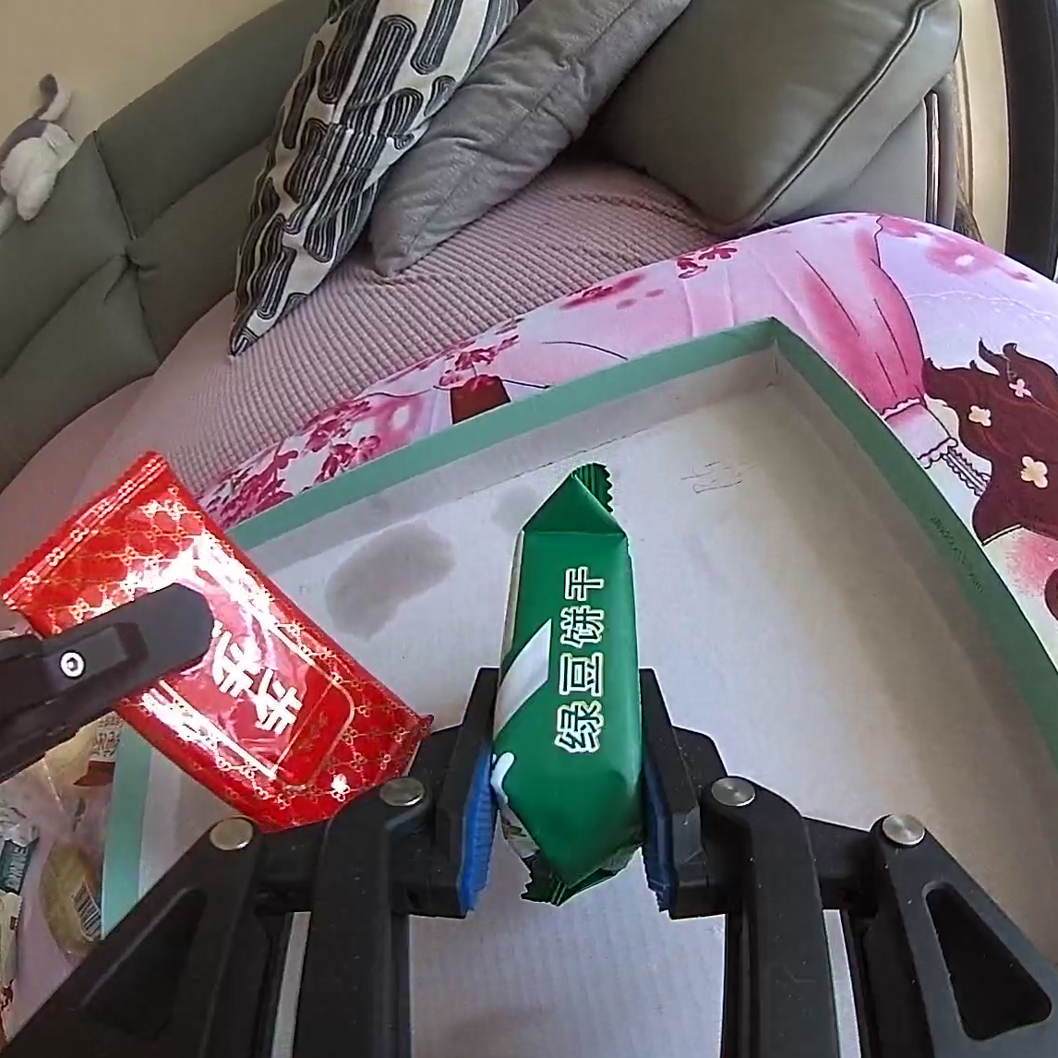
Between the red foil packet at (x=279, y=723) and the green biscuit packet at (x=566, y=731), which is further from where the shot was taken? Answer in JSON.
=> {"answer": "red foil packet"}
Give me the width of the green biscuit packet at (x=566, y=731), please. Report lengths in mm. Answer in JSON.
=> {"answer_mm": 25}
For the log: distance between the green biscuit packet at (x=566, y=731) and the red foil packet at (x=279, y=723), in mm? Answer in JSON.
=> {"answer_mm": 82}
